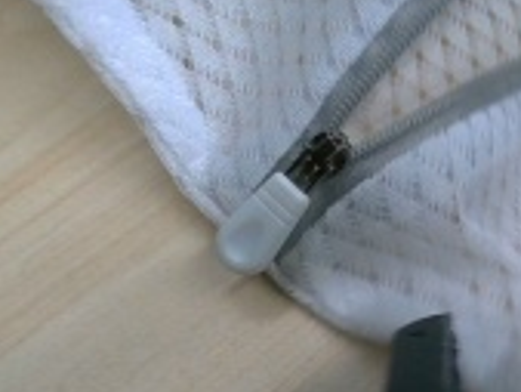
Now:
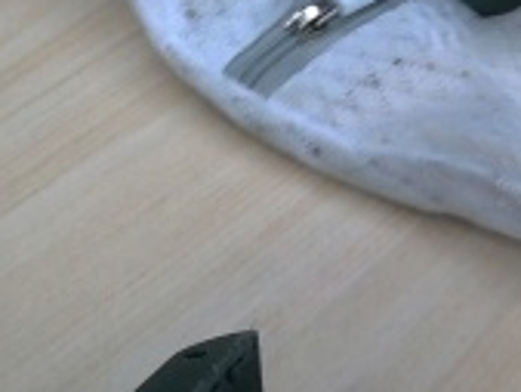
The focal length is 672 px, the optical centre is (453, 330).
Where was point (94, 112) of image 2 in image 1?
[91, 241]
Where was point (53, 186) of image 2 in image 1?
[43, 333]
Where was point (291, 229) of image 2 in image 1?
[300, 390]
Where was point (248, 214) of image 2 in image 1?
[254, 371]
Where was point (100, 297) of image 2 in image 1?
out of view
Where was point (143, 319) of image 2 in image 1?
out of view
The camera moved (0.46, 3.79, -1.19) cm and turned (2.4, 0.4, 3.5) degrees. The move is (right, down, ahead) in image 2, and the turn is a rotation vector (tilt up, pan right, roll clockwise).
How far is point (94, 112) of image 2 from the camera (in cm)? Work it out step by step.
Same point in image 1: (91, 241)
Lens distortion: small
Corrected for the turn = (91, 241) rotated by (-2.4, -0.4, -3.5) degrees = (82, 292)
Disparity in y = 292 - 112 = 180 px
Pixels from centre = 292 - 330 = -38 px
Depth = (focal length * move down - pixels from centre * move ahead) / disparity = (672 * 3.79 - (-38) * (-1.19)) / 180 = (2546.88 - 45.22) / 180 = 2501.66 / 180 = 13.9 cm
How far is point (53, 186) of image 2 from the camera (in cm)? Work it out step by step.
Same point in image 1: (43, 333)
Lens distortion: small
Corrected for the turn = (43, 333) rotated by (-2.4, -0.4, -3.5) degrees = (38, 387)
Disparity in y = 387 - 186 = 201 px
Pixels from centre = 387 - 330 = 57 px
Depth = (focal length * move down - pixels from centre * move ahead) / disparity = (672 * 3.79 - 57 * (-1.19)) / 201 = (2546.88 - (-67.83)) / 201 = 2614.71 / 201 = 13.0 cm
